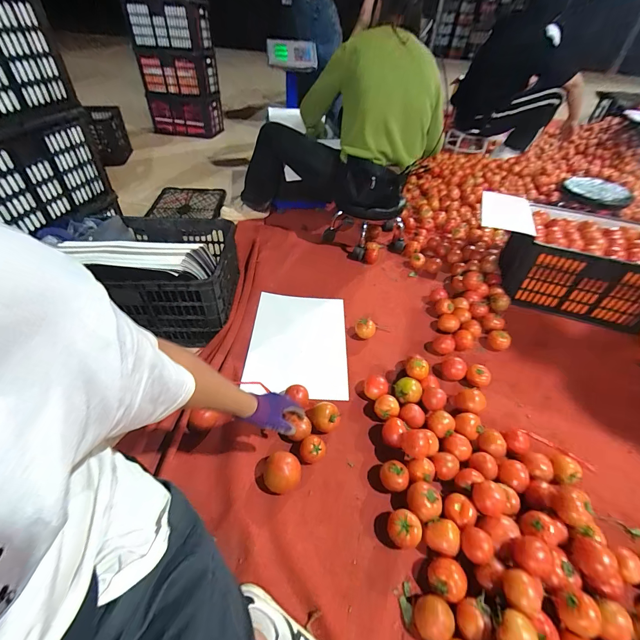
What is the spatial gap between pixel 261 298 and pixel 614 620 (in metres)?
1.116

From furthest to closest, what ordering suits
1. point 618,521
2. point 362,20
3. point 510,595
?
1. point 362,20
2. point 618,521
3. point 510,595

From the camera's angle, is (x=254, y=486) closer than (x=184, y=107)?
Yes

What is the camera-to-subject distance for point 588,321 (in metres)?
1.136

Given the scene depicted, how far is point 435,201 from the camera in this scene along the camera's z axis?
177.7cm

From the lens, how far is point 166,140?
90.29 inches

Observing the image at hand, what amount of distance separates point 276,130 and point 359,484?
1.275m

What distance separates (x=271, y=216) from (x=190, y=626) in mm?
1507

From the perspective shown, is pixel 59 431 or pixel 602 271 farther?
pixel 602 271

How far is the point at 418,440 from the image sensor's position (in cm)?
72.1

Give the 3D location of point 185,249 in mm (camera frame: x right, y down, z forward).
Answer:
(-298, -156, 717)

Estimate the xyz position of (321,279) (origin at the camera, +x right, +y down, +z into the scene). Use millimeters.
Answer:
(4, -164, 1306)

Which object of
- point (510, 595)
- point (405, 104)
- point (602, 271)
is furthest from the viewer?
point (405, 104)

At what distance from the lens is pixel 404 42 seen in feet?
3.463

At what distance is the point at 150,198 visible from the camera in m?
1.708

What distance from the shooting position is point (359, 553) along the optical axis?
2.106ft

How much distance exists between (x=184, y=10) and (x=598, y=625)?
2895mm

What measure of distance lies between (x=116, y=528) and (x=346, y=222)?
142.2cm

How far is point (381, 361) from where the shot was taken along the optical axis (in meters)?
0.990

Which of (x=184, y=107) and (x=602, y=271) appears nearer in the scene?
(x=602, y=271)

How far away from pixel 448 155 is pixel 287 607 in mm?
2609

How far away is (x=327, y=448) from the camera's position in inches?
30.98

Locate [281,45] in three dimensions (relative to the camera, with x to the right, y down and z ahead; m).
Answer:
(-0.172, -1.233, 1.451)
